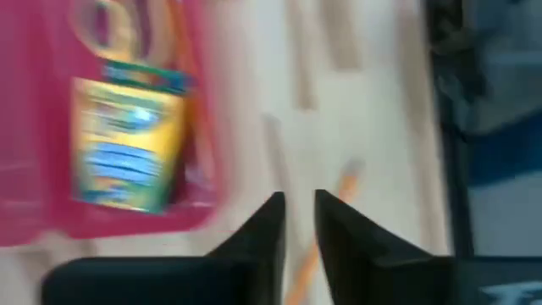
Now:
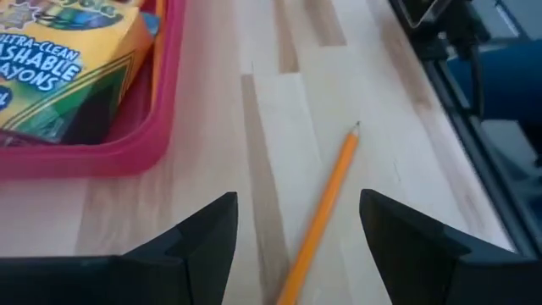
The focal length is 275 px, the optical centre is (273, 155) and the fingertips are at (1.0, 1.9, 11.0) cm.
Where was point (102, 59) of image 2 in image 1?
[171, 155]
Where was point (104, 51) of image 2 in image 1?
[171, 146]
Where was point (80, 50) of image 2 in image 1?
[157, 151]
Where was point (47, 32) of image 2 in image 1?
[130, 138]
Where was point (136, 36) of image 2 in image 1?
[182, 122]
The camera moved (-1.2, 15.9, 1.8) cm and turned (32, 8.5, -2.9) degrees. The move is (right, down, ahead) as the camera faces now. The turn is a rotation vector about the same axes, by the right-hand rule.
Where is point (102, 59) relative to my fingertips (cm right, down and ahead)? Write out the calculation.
Match in image 1: (171, 155)
Lens distortion: small
With the camera's turn undone = (171, 155) rotated by (-32, -8.5, 2.9) degrees = (92, 326)
Disparity in y = 326 - 59 = 267 px
Pixels from centre = 326 - 155 = 171 px
Depth = (focal length * move down - pixels from centre * move ahead) / disparity = (275 * 15.9 - 171 * 1.8) / 267 = (4372.5 - 307.8) / 267 = 4064.7 / 267 = 15.2 cm
Right of the camera: about -9.6 cm
Down from the camera: about -5.4 cm
From the fingertips = (right, down, depth) - fingertips = (-9.6, -5.4, 15.2) - (1.0, 1.9, 11.0) = (-10.6, -7.3, 4.2) cm
Would closing now pinch that exact spot? no
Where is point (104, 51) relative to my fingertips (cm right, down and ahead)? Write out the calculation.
Match in image 1: (171, 146)
Lens distortion: small
With the camera's turn undone = (171, 146) rotated by (-32, -8.5, 2.9) degrees = (96, 313)
Disparity in y = 313 - 51 = 262 px
Pixels from centre = 313 - 155 = 158 px
Depth = (focal length * move down - pixels from centre * move ahead) / disparity = (275 * 15.9 - 158 * 1.8) / 262 = (4372.5 - 284.4) / 262 = 4088.1 / 262 = 15.6 cm
Right of the camera: about -9.7 cm
Down from the camera: about -6.0 cm
From the fingertips = (right, down, depth) - fingertips = (-9.7, -6.0, 15.6) - (1.0, 1.9, 11.0) = (-10.7, -7.9, 4.6) cm
Would closing now pinch that exact spot? no
